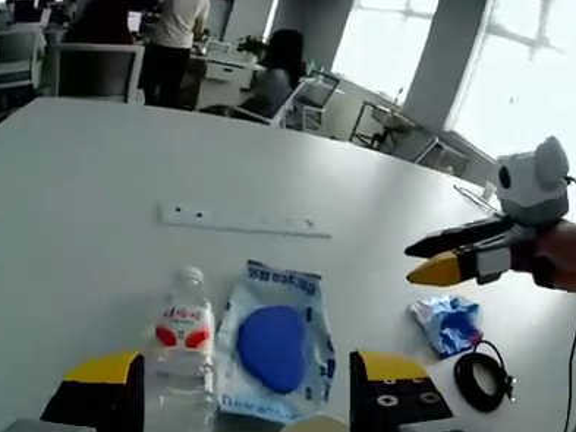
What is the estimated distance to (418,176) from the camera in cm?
118.2

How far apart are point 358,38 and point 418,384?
15.113ft

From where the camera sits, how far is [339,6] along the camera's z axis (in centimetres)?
407.5

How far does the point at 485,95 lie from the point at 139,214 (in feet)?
9.444

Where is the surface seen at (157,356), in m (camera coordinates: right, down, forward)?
(-0.099, 0.111, 0.209)

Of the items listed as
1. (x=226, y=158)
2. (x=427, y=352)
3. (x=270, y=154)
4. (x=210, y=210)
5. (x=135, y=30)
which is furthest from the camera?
(x=135, y=30)

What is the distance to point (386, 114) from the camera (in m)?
2.939

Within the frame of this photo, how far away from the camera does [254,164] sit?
0.702 metres

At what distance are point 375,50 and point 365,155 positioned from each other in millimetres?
3152

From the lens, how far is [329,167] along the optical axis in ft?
2.827

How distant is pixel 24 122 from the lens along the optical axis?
535 mm

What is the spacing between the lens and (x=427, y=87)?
107.03 inches

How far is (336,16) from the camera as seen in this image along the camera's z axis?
4.157 metres

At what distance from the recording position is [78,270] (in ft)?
0.958

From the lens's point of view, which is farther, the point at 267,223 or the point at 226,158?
the point at 226,158

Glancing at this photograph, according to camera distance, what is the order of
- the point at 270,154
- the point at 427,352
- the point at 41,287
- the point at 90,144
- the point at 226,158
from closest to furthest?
the point at 41,287
the point at 427,352
the point at 90,144
the point at 226,158
the point at 270,154

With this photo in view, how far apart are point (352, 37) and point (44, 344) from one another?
4.755 metres

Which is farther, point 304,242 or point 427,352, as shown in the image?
point 304,242

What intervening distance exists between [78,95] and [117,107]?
780 millimetres

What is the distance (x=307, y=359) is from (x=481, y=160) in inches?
101.59

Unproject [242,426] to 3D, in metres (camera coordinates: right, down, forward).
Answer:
(-0.034, 0.185, 0.223)

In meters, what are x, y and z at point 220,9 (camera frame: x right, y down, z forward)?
(-1.181, -4.070, 4.984)

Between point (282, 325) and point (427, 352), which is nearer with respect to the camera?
point (282, 325)
